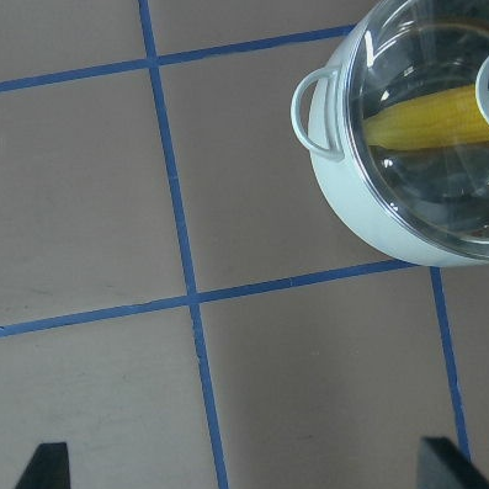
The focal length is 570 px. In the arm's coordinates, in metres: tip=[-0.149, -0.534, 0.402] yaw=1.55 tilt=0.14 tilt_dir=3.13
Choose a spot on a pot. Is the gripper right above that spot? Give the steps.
Pot: at (388, 216)
Going straight down, the gripper lands at: (208, 320)
Error right in the picture ≈ 0.135 m
Error up in the picture ≈ 0.090 m
Picture right, in the arm's axes = (cos(yaw), sin(yaw)) = (cos(1.55), sin(1.55)) = (0.021, 1.000)
Picture up, in the arm's axes = (-sin(yaw), cos(yaw)) = (-1.000, 0.021)
Move = error right * picture right + error up * picture up = 0.135 * (0.021, 1.000) + 0.090 * (-1.000, 0.021) = (-0.087, 0.137) m
New position = tip + move = (-0.149, -0.534) + (-0.087, 0.137) = (-0.236, -0.397) m
Distance to move = sqrt((-0.087)^2 + 0.137^2) = 0.162 m
Lined up (within 0.02 m)? 0.162 >= 0.02, so no
